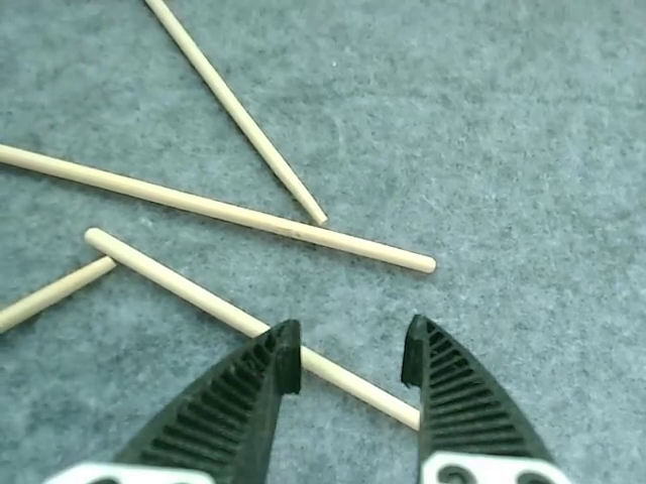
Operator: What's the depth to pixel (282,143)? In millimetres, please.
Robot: 168
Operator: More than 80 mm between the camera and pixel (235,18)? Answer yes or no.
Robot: Yes
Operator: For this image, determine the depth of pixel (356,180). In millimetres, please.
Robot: 169
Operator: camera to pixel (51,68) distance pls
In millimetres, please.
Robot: 161
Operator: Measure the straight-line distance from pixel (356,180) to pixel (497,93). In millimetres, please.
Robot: 76
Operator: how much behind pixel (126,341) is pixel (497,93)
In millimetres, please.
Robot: 54
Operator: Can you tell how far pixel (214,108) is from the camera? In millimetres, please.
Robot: 167
